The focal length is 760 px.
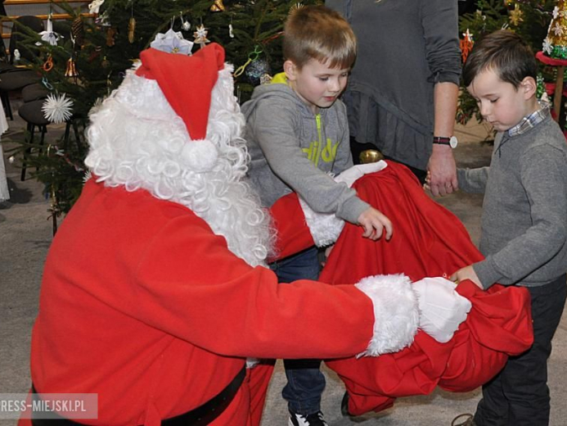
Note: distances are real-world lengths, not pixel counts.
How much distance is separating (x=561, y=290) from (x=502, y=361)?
419 mm

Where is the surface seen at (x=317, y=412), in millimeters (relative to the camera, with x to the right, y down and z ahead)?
(133, 769, 2947)

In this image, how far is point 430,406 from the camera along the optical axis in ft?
10.4

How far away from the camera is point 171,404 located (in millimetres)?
1830

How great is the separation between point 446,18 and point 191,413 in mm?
1555

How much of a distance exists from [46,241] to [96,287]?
11.6 feet

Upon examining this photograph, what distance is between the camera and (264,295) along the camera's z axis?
1666mm

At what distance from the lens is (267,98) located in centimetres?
251

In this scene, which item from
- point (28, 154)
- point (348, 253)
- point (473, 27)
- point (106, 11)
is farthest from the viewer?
point (473, 27)

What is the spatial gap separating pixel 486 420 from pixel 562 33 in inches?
119

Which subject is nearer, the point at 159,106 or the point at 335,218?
the point at 159,106

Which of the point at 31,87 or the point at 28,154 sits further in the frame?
the point at 31,87

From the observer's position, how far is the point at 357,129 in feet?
9.20

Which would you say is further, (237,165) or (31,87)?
(31,87)

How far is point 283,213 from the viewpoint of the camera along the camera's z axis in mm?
2504

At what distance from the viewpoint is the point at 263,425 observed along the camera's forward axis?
10.1 ft

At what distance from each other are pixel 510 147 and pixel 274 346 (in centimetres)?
104

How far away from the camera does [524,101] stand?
2238 mm

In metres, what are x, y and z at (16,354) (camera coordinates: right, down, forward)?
(-1.28, 0.68, 3.67)

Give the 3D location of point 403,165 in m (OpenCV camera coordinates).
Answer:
(0.40, -0.16, 2.54)

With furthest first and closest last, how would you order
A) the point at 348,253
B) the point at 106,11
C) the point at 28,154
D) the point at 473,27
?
1. the point at 473,27
2. the point at 28,154
3. the point at 106,11
4. the point at 348,253

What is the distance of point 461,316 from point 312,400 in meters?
1.12

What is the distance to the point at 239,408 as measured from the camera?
78.9 inches
